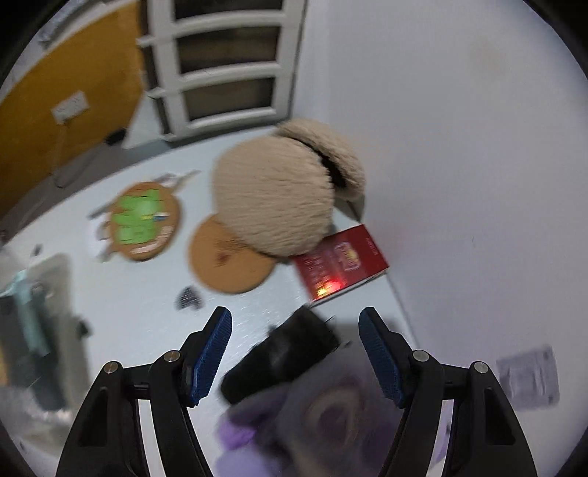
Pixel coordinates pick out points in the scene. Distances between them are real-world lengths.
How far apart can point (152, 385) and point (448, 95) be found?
212 millimetres

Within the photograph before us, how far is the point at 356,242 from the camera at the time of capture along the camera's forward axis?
0.223m

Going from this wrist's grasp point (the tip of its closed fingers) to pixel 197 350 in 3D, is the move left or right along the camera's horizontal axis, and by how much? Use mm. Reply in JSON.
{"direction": "left", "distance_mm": 38}

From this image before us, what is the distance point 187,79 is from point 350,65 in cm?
21.8

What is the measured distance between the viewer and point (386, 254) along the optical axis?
227 millimetres

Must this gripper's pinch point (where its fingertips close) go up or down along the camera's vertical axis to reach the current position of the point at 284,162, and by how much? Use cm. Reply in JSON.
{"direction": "up", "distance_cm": 10.3}

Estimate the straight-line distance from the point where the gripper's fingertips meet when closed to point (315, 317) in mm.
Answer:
45

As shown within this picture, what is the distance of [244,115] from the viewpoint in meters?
0.320

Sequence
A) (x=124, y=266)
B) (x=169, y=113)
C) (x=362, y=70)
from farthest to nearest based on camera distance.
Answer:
(x=169, y=113), (x=124, y=266), (x=362, y=70)

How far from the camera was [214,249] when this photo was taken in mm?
222

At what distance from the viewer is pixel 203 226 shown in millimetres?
232

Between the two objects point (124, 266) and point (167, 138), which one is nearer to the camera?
point (124, 266)

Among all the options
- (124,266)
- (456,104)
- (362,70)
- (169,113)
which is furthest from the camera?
(169,113)

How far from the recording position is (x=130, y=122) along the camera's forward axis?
1.935 ft

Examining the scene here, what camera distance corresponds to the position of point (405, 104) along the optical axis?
0.137 m

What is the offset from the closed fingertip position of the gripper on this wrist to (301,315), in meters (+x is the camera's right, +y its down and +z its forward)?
(0.003, 0.013, 0.045)

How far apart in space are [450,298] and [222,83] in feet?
1.281

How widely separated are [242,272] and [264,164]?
10.5cm

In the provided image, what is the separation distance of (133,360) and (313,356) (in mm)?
182

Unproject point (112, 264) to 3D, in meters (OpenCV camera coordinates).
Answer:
(-0.222, 0.014, 0.207)

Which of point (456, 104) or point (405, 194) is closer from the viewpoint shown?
point (456, 104)

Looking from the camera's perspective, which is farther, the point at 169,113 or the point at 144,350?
the point at 169,113

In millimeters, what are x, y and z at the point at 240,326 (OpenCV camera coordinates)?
(-52, 69, 201)

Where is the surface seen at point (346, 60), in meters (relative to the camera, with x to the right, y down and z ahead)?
(0.053, -0.204, 0.172)

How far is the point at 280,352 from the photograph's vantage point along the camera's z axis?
0.155 metres

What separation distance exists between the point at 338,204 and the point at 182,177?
0.210 m

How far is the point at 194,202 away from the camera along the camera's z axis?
254mm
